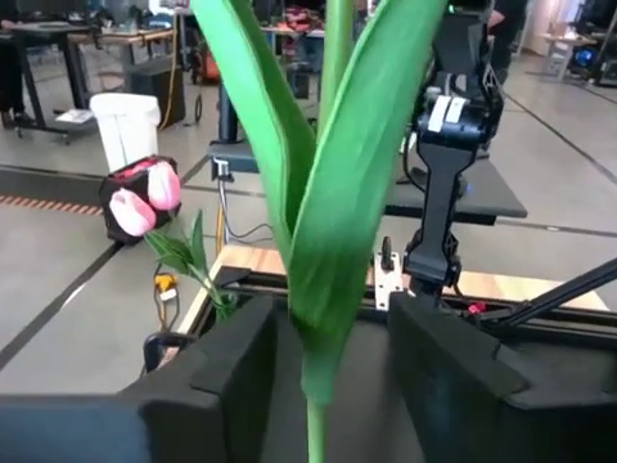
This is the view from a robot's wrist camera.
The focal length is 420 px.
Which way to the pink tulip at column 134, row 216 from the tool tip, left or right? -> left
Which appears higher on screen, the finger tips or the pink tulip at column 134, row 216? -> the pink tulip at column 134, row 216
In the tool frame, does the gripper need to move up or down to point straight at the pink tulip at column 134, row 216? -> down
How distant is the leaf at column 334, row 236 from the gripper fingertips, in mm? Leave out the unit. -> 24
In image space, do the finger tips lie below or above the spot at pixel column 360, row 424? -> above
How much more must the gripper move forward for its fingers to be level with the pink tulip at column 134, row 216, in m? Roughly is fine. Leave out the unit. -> 0.28
